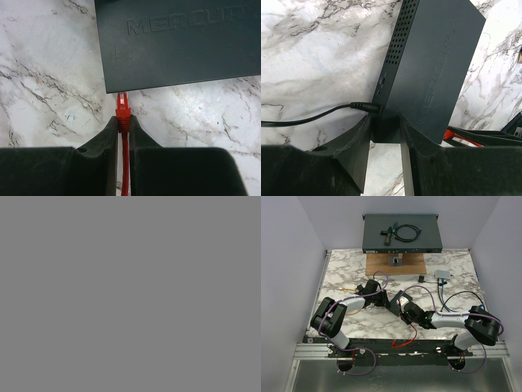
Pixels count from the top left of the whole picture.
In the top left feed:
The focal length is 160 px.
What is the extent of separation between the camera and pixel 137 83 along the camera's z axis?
0.428ft

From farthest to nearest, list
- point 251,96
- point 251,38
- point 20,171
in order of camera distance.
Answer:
point 251,96, point 251,38, point 20,171

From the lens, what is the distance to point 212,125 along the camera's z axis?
0.510ft

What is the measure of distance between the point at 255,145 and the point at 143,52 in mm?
142

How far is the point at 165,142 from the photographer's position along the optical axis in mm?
159

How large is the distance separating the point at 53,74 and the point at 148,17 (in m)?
0.105

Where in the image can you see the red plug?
(122, 107)

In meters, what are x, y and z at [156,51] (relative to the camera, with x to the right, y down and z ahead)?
(0.020, -0.038, 0.128)

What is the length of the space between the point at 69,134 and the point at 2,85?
0.086 metres

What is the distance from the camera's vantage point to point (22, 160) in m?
0.033

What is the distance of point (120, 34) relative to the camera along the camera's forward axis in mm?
128

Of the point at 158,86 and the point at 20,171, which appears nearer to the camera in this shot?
the point at 20,171

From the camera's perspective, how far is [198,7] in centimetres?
12.4

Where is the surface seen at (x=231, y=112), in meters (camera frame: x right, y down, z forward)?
(0.097, 0.013, 0.154)

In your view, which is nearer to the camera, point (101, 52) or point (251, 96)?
point (101, 52)

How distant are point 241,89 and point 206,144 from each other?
0.206ft

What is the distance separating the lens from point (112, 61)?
0.424 feet

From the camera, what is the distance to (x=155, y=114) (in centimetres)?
15.7
